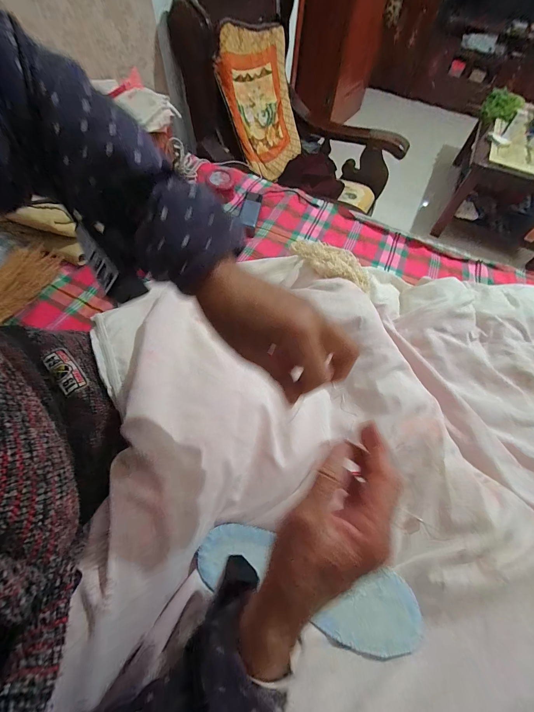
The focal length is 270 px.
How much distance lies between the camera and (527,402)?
53.8cm

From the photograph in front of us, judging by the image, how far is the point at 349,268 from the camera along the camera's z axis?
59.6cm

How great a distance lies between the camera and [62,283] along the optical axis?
2.121 ft

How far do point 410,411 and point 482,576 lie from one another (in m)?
0.201

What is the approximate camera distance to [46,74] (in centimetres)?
19.0

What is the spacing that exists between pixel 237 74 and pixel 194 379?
1.241 m

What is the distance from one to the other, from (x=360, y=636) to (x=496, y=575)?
161 millimetres

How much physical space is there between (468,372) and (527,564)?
1.150ft

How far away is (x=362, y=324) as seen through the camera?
1.545ft

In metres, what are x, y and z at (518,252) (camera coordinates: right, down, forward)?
(1.727, -0.709, 1.883)

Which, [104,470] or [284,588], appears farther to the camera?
[104,470]

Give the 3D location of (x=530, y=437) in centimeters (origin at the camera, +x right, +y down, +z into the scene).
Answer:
(48.5, 15.1, 50.4)

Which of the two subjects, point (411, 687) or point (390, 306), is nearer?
point (411, 687)

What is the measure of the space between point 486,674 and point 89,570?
1.215 ft

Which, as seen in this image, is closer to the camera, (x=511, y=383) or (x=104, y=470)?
(x=104, y=470)

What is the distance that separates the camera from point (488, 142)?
5.738ft

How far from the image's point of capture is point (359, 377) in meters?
0.456

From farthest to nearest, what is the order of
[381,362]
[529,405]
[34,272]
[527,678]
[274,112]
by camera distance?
[274,112] > [34,272] > [529,405] > [381,362] > [527,678]

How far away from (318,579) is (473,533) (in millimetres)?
271

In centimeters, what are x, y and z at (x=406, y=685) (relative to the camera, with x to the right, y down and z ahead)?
(12.9, 30.4, 25.3)

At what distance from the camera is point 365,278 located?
0.632 meters

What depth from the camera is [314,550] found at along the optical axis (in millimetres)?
169

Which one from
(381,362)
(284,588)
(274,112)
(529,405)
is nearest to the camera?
(284,588)
